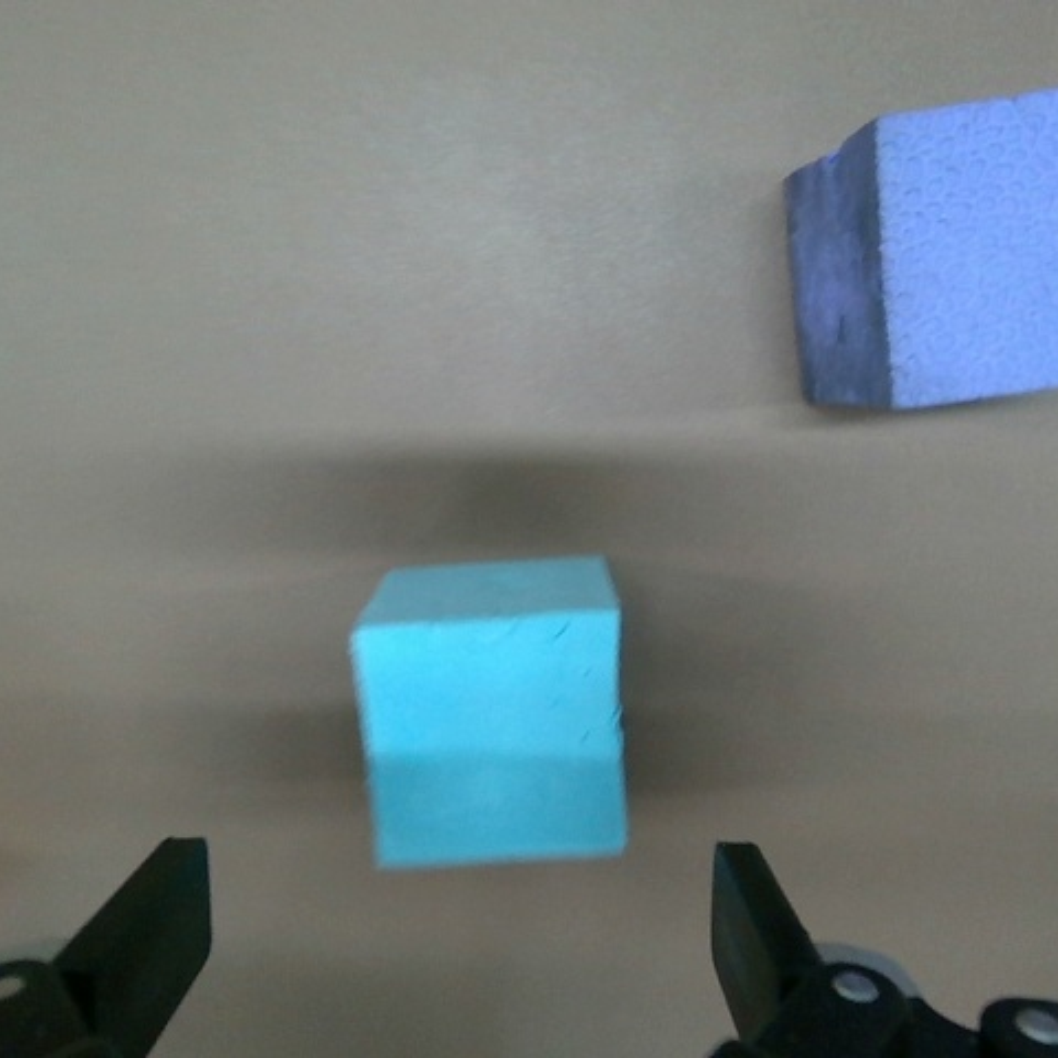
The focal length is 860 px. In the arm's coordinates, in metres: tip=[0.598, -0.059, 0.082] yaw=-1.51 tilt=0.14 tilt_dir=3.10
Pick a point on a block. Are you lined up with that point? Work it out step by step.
Block: at (494, 708)
Going straight down, the gripper lands at: (475, 774)
Error right in the picture: about 0.005 m
Error up in the picture: about 0.017 m
Picture right, in the arm's axes = (cos(yaw), sin(yaw)) = (cos(-1.51), sin(-1.51)) = (0.061, -0.998)
Picture up, in the arm's axes = (-sin(yaw), cos(yaw)) = (0.998, 0.061)
Move = error right * picture right + error up * picture up = 0.005 * (0.061, -0.998) + 0.017 * (0.998, 0.061) = (0.017, -0.004) m
Target = tip + move = (0.598, -0.059) + (0.017, -0.004) = (0.615, -0.063) m
Length of the move = sqrt(0.017^2 + (-0.004)^2) = 0.017 m
Lined up (within 0.02 m)? 0.017 < 0.02, so yes
